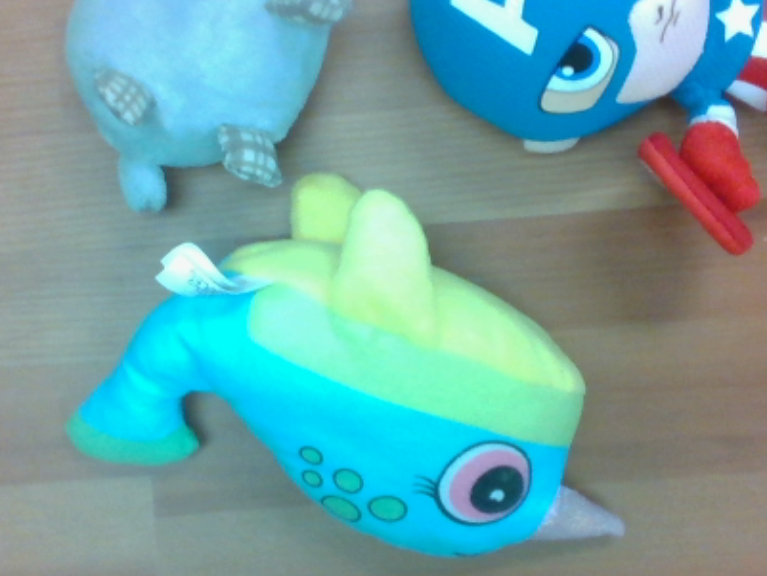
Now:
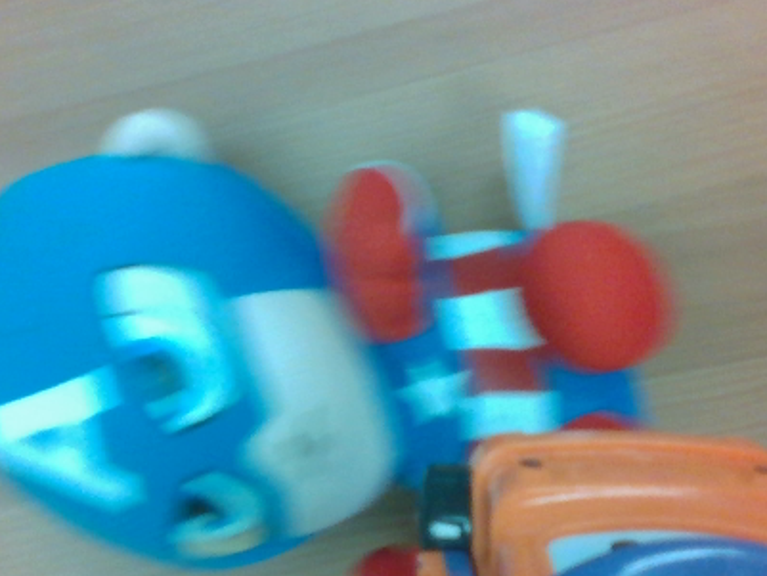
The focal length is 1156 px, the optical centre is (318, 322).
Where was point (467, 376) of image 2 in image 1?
[763, 8]
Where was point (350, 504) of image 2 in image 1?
[673, 77]
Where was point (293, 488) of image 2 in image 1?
[649, 50]
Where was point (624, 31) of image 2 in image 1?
out of view
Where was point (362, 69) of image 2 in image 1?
out of view
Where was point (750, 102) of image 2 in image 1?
out of view
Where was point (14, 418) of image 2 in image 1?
out of view
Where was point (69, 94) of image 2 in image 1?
out of view
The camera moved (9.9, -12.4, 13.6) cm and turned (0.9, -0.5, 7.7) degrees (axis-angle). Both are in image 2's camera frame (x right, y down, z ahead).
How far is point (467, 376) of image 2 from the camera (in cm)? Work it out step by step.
Same point in image 1: (763, 8)
Lens distortion: small
Corrected for the turn = (763, 8) rotated by (-0.9, 0.5, -7.7) degrees = (728, -31)
Disparity in y = -31 - 376 = -407 px
Pixels from centre = -31 - 322 = -353 px
Depth = (focal length * move down - pixels from centre * move ahead) / disparity = (1156 * (-12.4) - (-353) * 13.6) / (-407) = (-14334.4 - (-4800.8)) / (-407) = -9533.6 / (-407) = 23.4 cm
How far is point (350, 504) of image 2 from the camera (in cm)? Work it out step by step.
Same point in image 1: (673, 77)
Lens distortion: small
Corrected for the turn = (673, 77) rotated by (-0.9, 0.5, -7.7) degrees = (648, 49)
Disparity in y = 49 - 504 = -455 px
Pixels from centre = 49 - 322 = -273 px
Depth = (focal length * move down - pixels from centre * move ahead) / disparity = (1156 * (-12.4) - (-273) * 13.6) / (-455) = (-14334.4 - (-3712.8)) / (-455) = -10621.6 / (-455) = 23.3 cm
